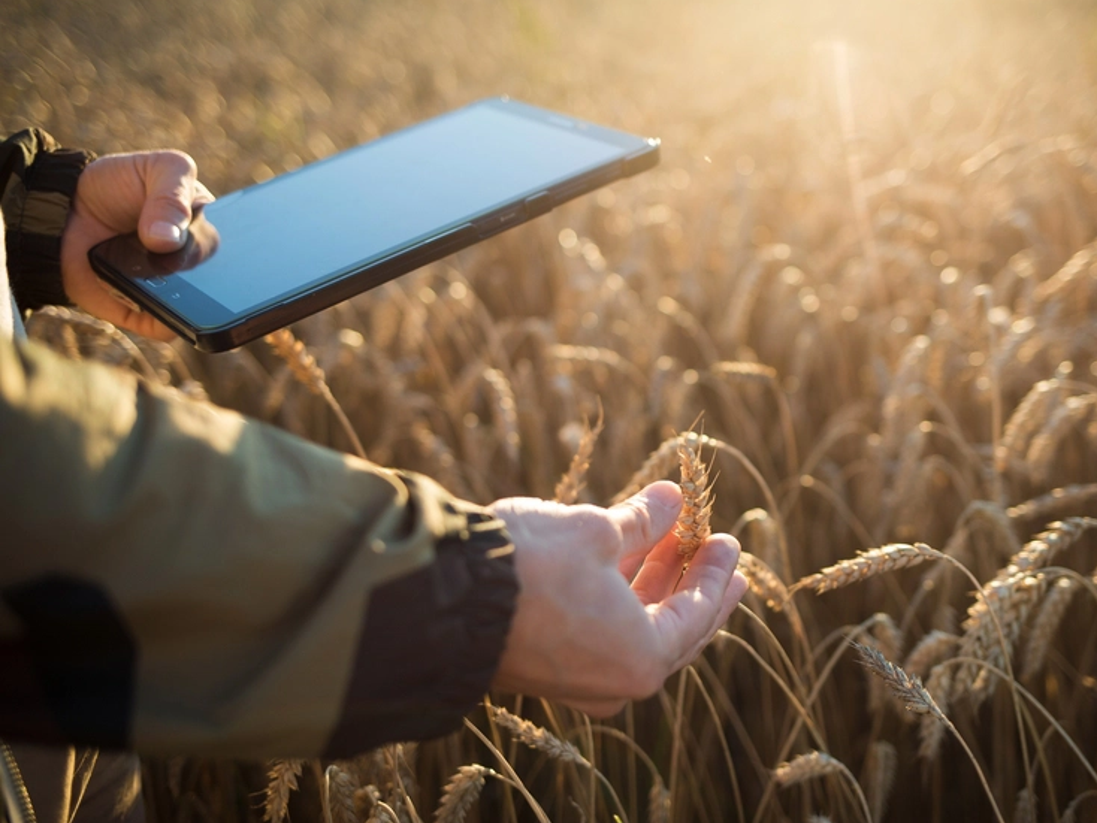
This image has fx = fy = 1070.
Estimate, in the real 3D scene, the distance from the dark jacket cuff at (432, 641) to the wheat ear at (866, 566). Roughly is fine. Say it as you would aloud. Ten inches
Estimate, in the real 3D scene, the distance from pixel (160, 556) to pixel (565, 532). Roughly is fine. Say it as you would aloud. Six inches
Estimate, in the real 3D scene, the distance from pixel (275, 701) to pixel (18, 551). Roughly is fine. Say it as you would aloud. Four inches
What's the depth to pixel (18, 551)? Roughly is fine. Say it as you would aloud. Fifteen inches
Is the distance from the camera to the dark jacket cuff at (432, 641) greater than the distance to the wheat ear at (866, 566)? No
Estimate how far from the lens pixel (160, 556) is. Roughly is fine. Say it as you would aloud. Fifteen inches
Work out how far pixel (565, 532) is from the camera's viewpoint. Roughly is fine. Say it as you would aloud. Nineteen inches
